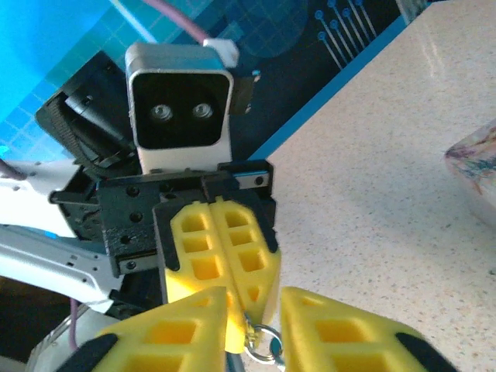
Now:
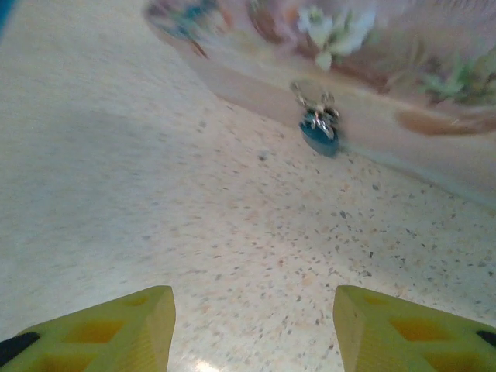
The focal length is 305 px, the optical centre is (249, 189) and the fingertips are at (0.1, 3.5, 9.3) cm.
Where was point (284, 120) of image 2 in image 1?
out of view
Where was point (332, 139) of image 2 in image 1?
out of view
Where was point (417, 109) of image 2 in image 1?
out of view
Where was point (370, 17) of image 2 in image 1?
out of view
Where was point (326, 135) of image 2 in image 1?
out of view
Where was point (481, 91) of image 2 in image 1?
out of view
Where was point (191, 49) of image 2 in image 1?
[470, 184]
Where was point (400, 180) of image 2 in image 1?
out of view
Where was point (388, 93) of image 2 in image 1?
out of view
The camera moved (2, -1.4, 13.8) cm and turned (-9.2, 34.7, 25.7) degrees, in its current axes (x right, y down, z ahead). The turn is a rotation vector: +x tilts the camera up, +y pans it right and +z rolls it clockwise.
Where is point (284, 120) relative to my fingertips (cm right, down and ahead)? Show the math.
Same point in image 1: out of view, so can't triangulate
Depth by eye: about 21.4 cm
Right of the camera = (x - centre x) * depth / focal length = (284 - 249) * 21.4 / 305 = 2.5 cm
Down from the camera = (y - centre y) * depth / focal length = (120 - 189) * 21.4 / 305 = -4.8 cm
Offset = (right, down, depth) - fingertips = (2.5, -4.8, 21.4) - (0.1, 3.5, 9.3) = (2.4, -8.3, 12.1) cm
Between the fingers? no
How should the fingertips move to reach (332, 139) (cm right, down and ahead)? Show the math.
Same point in image 1: out of view, so can't triangulate
Depth by eye: about 17.1 cm
Right of the camera = (x - centre x) * depth / focal length = (332 - 249) * 17.1 / 305 = 4.7 cm
Down from the camera = (y - centre y) * depth / focal length = (139 - 189) * 17.1 / 305 = -2.8 cm
Offset = (right, down, depth) - fingertips = (4.7, -2.8, 17.1) - (0.1, 3.5, 9.3) = (4.6, -6.3, 7.8) cm
Between the fingers? no
